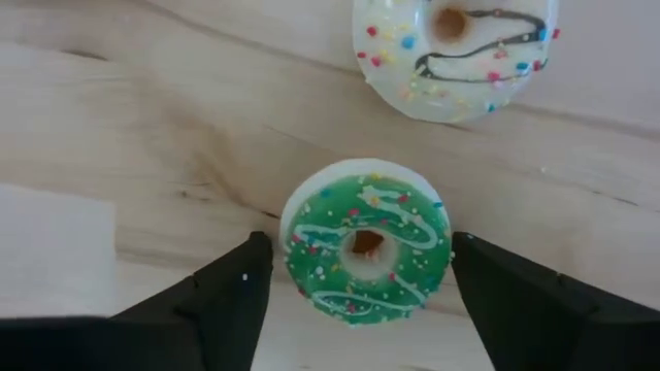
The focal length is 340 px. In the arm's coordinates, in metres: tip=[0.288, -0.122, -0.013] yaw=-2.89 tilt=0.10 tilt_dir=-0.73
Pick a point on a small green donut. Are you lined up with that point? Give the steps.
Small green donut: pixel (366, 247)
Going straight down, the gripper lands at: (363, 245)
Error right in the picture ≈ 0.001 m
Error up in the picture ≈ 0.003 m
Picture right, in the arm's axes = (cos(yaw), sin(yaw)) = (cos(-2.89), sin(-2.89)) = (-0.969, -0.249)
Picture up, in the arm's axes = (-sin(yaw), cos(yaw)) = (0.249, -0.969)
Move = error right * picture right + error up * picture up = 0.001 * (-0.969, -0.249) + 0.003 * (0.249, -0.969) = (0.000, -0.003) m
Target = tip + move = (0.288, -0.122) + (0.000, -0.003) = (0.288, -0.125) m
Length of the move = sqrt(0.000^2 + (-0.003)^2) = 0.003 m
Lined up (within 0.02 m)? 0.003 < 0.02, so yes
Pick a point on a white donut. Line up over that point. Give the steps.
White donut: pixel (454, 52)
Going straight down, the gripper lands at: (363, 245)
Error right in the picture ≈ 0.020 m
Error up in the picture ≈ 0.058 m
Picture right, in the arm's axes = (cos(yaw), sin(yaw)) = (cos(-2.89), sin(-2.89)) = (-0.969, -0.249)
Picture up, in the arm's axes = (-sin(yaw), cos(yaw)) = (0.249, -0.969)
Move = error right * picture right + error up * picture up = 0.020 * (-0.969, -0.249) + 0.058 * (0.249, -0.969) = (-0.005, -0.061) m
Target = tip + move = (0.288, -0.122) + (-0.005, -0.061) = (0.283, -0.183) m
Length of the move = sqrt((-0.005)^2 + (-0.061)^2) = 0.061 m
Lined up before moving (within 0.02 m)? 0.061 >= 0.02, so no
